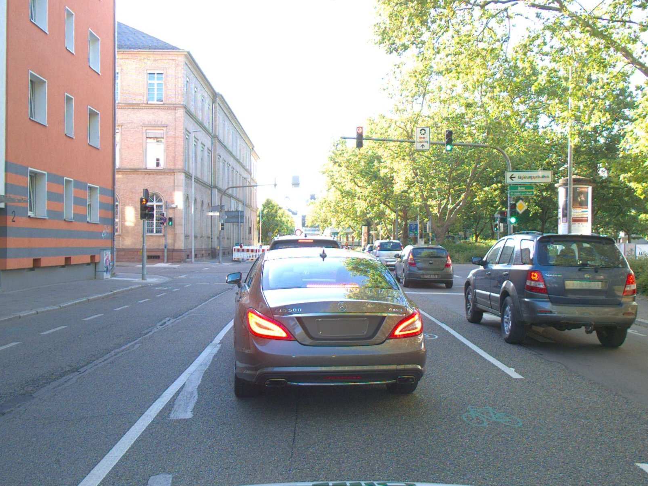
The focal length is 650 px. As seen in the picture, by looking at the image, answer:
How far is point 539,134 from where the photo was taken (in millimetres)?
45833

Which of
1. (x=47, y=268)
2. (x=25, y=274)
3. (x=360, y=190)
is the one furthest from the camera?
(x=360, y=190)

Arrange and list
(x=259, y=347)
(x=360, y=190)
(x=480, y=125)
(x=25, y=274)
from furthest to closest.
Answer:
(x=360, y=190) → (x=480, y=125) → (x=25, y=274) → (x=259, y=347)

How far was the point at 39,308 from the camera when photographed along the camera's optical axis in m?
15.0

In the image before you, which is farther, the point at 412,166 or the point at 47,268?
the point at 412,166

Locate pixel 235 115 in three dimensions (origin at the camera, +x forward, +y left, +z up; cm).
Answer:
(6538, 881, 1219)

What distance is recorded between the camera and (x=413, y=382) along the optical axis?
5.82 metres

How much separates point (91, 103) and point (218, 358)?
1844 centimetres

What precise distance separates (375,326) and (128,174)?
41.2 m

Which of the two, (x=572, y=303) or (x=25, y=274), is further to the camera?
(x=25, y=274)

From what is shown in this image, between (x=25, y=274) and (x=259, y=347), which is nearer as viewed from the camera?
(x=259, y=347)

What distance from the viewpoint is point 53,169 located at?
21010 mm

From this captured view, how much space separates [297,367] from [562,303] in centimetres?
533

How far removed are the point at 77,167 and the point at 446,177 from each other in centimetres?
3569

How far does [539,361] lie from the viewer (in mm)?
8642

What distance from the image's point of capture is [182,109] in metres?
44.1

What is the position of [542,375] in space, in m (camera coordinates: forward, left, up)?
(7.72, -2.59, -1.50)

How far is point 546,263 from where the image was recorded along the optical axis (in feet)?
31.4

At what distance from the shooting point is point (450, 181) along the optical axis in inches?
2208

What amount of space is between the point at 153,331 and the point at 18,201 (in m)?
9.09

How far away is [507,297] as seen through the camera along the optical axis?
422 inches

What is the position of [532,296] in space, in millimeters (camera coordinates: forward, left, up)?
(9696, -3099, -752)

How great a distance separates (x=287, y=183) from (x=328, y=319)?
4249 centimetres
